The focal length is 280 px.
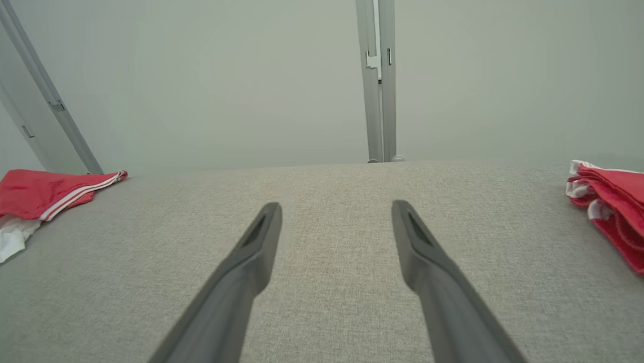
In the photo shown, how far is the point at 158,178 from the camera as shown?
523mm

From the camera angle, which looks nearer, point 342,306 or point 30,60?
point 342,306

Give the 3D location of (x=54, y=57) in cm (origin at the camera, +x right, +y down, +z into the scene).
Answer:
(-81.1, -37.7, 81.7)

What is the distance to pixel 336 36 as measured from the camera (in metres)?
0.63

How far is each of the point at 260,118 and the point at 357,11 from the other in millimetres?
355

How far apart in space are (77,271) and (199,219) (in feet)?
0.46

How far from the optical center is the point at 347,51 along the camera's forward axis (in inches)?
25.10

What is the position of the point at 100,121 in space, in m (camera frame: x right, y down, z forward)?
(-0.723, -0.196, 0.899)

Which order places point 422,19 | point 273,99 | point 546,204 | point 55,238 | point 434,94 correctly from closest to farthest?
point 546,204
point 55,238
point 422,19
point 434,94
point 273,99

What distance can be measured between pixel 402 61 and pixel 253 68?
363 mm

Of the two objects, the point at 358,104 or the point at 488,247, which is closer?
the point at 488,247

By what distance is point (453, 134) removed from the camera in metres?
0.68

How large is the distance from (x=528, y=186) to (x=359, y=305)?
0.26 meters

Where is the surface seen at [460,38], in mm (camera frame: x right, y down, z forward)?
(291, -301, 581)

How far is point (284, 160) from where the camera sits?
817 mm

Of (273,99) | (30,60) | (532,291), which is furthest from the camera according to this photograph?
(30,60)

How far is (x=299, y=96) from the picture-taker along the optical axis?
28.17 inches

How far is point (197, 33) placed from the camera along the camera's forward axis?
2.274ft

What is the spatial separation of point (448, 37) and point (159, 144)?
0.86 metres

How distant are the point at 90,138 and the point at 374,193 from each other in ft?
3.47

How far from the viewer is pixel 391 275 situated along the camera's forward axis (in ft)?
0.78

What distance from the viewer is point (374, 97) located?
2.230 feet

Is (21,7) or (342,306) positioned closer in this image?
(342,306)
